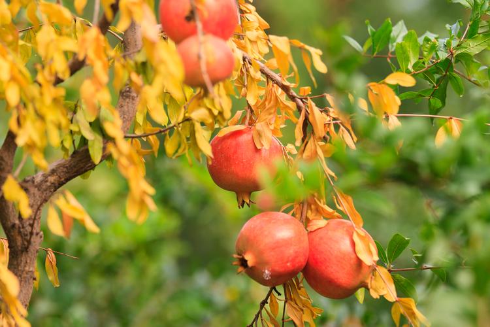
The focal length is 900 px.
- What's the minimum gripper opening that fits around the green leaf at pixel x=411, y=47? [millimeters] No need to be exact. Reply in plain English.
- A gripper closing on the green leaf at pixel x=411, y=47 needs an opening of about 19 millimetres.
- How wide is the red pomegranate at pixel x=241, y=162 from the gripper's point of view? [millimeters] No need to be exact. Reply in plain English.
- For the red pomegranate at pixel x=241, y=162, the width is 81 millimetres.
- Camera-wise, the green leaf at pixel x=411, y=47 or the tree branch at pixel x=83, y=154, which is closer? Reply in plain English.
- In the depth comparison of the green leaf at pixel x=411, y=47 and the tree branch at pixel x=83, y=154, the closer one is the tree branch.
- what depth is the red pomegranate at pixel x=241, y=162 at
[millimeters] No need to be exact. Reply in plain English.
- From the viewpoint of this photo, the red pomegranate at pixel x=241, y=162 is 1050 millimetres away.
